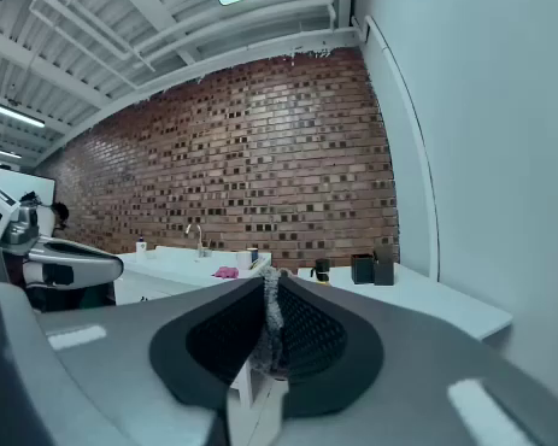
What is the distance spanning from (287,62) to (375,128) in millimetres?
917

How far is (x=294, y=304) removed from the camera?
94 millimetres

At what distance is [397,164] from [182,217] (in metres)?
1.559

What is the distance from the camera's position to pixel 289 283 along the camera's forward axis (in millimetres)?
104

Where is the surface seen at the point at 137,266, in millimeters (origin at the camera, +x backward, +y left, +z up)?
(-832, 744, -262)

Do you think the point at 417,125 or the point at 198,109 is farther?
the point at 198,109

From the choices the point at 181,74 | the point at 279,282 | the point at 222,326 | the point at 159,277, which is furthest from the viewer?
the point at 181,74

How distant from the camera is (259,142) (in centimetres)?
120.2

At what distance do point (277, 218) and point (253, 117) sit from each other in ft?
2.563

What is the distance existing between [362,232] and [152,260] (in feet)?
4.435

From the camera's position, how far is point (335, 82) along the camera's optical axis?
3.540ft

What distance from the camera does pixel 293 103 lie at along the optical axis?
3.764 feet

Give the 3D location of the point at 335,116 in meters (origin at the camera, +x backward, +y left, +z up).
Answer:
(-1.093, -0.403, 0.728)

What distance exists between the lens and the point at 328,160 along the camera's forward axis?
1.117 metres

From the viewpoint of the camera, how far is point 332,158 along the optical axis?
43.76 inches

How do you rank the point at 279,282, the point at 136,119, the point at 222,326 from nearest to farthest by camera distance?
the point at 222,326 → the point at 279,282 → the point at 136,119

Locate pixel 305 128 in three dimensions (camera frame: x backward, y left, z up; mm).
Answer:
(-1138, -189, 649)

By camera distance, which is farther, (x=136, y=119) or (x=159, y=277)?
(x=136, y=119)

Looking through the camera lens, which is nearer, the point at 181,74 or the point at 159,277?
the point at 159,277

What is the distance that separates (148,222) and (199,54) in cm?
180.4

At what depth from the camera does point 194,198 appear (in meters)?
1.308

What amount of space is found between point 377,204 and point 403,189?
0.589ft

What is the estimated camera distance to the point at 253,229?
1.225 metres
